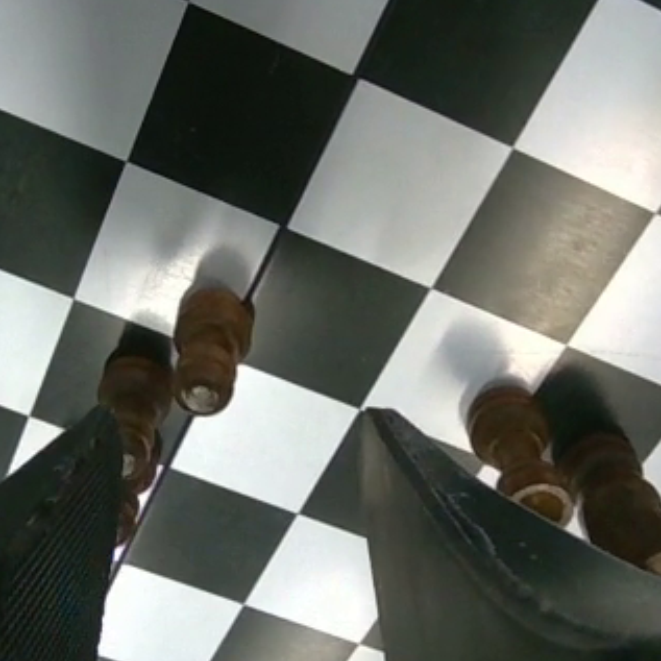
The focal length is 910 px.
the small dark brown pawn at pixel (211, 334) width, estimated (m)	0.013
distance the chessboard at pixel (372, 53) to the small dark brown pawn at pixel (211, 334) (m)	0.059
